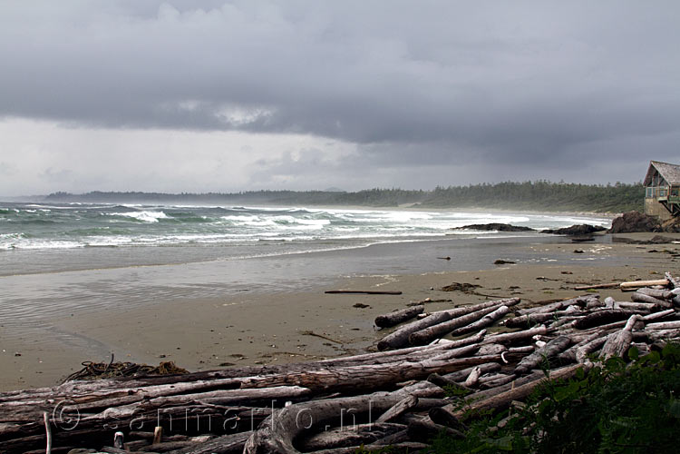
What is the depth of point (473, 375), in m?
4.443
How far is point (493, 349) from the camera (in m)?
5.344
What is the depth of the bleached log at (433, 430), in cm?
317.6
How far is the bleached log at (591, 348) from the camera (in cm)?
512.1
